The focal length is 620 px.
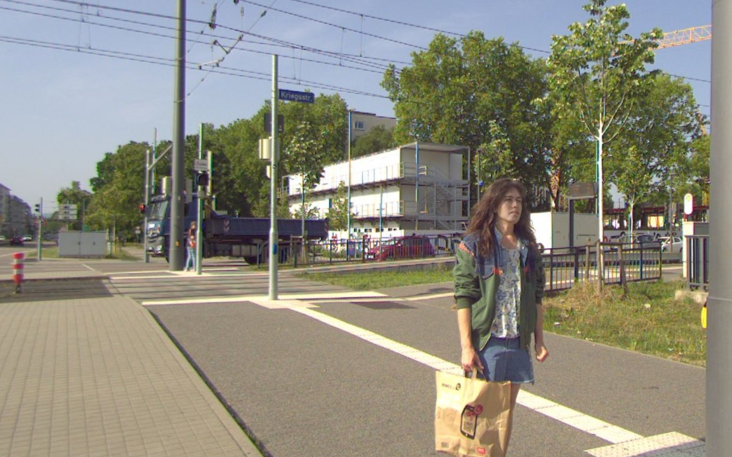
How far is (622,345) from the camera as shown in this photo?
784 centimetres

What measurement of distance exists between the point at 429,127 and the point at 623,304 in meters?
59.2

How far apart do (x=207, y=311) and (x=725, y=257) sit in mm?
8305

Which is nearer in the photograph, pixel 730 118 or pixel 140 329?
pixel 730 118

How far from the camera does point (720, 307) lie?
3223mm

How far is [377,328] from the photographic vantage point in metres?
8.90

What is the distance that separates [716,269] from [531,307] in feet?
3.43

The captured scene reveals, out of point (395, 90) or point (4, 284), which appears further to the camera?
point (395, 90)

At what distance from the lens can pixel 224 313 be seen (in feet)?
32.8

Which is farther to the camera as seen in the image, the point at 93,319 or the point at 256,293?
the point at 256,293

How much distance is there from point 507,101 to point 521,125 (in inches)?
221

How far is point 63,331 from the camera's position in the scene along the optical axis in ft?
25.9

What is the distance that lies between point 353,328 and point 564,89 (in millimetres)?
6357

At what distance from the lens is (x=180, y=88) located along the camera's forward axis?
23592 mm

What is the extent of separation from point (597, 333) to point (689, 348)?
1.45m

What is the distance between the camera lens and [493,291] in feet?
10.5

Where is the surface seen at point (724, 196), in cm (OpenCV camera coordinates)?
(197, -17, 322)

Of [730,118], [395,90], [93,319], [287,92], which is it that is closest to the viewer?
[730,118]

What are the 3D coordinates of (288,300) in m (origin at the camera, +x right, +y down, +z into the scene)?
(-1.43, 1.30, 12.14)

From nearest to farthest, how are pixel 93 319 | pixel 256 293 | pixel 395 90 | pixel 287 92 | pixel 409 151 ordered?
pixel 93 319 → pixel 287 92 → pixel 256 293 → pixel 409 151 → pixel 395 90

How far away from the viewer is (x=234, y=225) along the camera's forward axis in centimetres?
3134

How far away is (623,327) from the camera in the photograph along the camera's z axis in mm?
8957

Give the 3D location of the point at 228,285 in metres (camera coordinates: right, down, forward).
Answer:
(-3.31, 1.34, 15.79)
